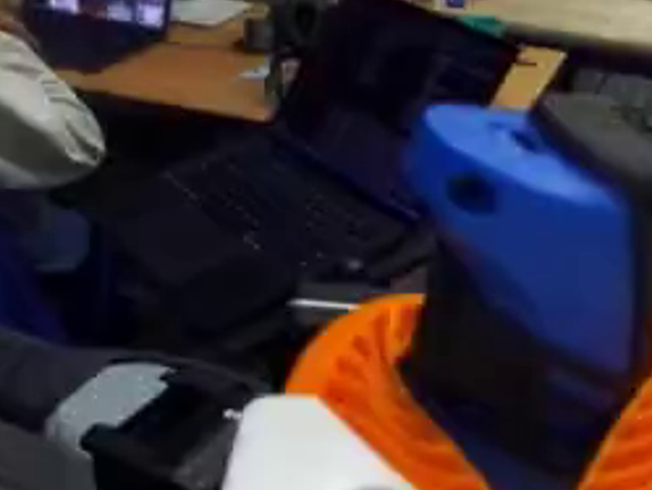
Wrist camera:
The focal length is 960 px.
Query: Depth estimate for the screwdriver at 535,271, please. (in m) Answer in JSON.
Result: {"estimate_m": 0.129}
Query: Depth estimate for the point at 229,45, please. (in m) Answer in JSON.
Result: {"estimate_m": 1.953}
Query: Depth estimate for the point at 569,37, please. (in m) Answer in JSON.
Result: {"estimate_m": 1.953}
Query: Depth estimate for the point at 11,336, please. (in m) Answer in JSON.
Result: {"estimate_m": 0.482}
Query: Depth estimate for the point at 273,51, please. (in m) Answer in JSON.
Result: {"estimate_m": 1.766}
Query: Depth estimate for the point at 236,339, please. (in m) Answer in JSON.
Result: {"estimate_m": 0.862}
